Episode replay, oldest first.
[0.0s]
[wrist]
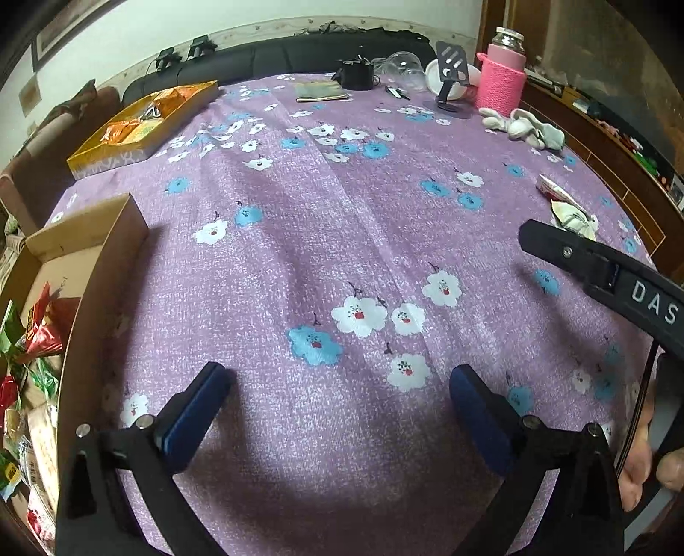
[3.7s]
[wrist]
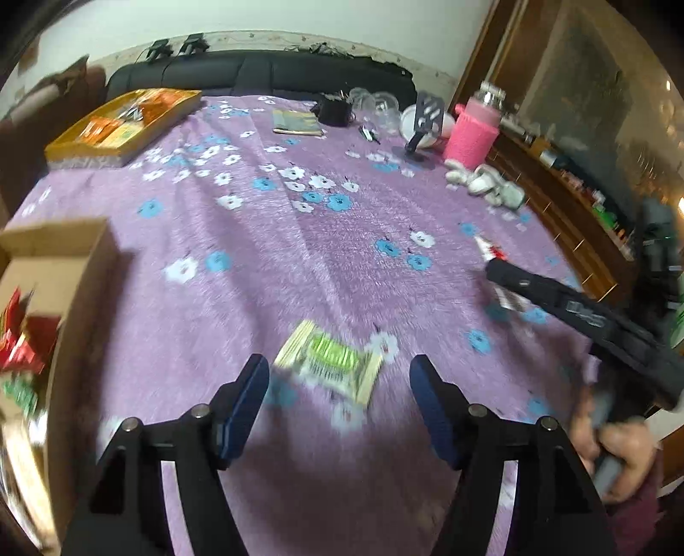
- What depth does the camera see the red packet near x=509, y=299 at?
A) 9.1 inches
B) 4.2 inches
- A
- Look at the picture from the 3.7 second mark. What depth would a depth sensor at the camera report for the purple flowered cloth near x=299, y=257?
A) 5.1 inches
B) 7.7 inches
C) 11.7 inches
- B
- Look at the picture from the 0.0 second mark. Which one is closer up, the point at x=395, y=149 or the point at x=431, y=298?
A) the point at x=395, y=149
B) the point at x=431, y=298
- B
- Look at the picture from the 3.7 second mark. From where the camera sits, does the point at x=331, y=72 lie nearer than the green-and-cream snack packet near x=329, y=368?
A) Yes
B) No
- B
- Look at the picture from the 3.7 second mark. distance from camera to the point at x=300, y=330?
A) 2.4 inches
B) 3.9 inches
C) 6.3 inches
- C
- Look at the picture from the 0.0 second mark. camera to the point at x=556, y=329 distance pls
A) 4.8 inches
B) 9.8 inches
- A
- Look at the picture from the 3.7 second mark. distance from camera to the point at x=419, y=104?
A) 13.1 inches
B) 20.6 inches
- A
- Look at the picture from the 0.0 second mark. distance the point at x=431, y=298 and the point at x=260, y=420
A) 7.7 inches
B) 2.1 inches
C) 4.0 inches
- C
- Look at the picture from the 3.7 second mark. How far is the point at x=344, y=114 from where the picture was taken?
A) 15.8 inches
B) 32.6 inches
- A
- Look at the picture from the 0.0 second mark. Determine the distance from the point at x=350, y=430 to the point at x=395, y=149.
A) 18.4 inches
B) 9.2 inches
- B
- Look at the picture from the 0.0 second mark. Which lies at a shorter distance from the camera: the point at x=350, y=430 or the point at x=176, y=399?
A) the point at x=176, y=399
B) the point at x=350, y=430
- A
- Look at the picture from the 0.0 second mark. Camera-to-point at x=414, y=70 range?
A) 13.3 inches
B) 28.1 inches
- A
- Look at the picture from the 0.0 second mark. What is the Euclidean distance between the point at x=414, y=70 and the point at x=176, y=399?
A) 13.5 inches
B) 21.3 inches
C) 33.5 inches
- B
